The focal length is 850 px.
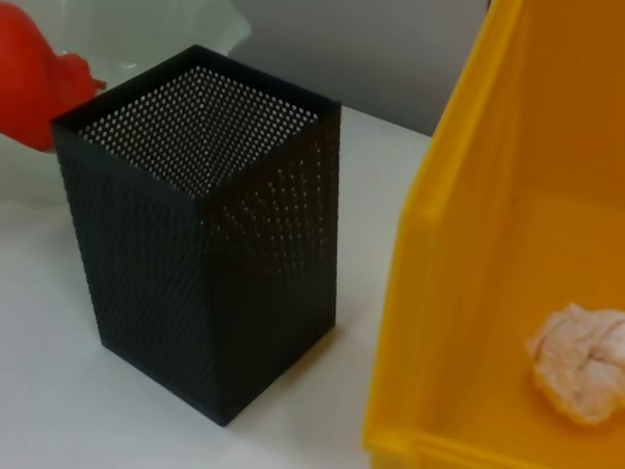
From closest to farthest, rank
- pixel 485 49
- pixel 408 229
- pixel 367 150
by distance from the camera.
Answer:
pixel 408 229 < pixel 485 49 < pixel 367 150

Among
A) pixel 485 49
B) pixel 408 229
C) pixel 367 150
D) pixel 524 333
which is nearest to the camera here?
pixel 408 229

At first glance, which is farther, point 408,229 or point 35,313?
point 35,313

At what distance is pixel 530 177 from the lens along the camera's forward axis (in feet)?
1.36

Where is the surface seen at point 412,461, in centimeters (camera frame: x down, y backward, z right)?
(6.5, -24.5, 2.8)

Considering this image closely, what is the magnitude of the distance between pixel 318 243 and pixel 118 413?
0.10m

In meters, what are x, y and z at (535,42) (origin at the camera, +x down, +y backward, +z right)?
(-0.082, -0.370, 0.096)

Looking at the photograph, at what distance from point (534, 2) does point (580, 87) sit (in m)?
0.04

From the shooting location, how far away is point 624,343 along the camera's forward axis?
0.31 meters

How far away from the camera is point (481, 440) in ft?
1.04

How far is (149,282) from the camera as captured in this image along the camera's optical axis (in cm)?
29.8

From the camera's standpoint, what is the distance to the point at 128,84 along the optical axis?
0.997 ft

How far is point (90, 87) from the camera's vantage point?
1.559ft

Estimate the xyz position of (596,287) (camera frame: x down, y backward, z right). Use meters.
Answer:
(0.023, -0.374, 0.123)

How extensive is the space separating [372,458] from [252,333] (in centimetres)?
7.4

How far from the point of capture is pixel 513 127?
37.7 centimetres

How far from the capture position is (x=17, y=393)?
1.102 feet

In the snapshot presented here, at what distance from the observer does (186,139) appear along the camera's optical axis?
34.2 cm

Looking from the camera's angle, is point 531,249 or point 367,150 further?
point 367,150

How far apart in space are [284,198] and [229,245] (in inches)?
1.06

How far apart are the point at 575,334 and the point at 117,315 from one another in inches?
6.76

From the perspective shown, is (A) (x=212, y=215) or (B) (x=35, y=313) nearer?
(A) (x=212, y=215)

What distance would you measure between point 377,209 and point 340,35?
0.14 m
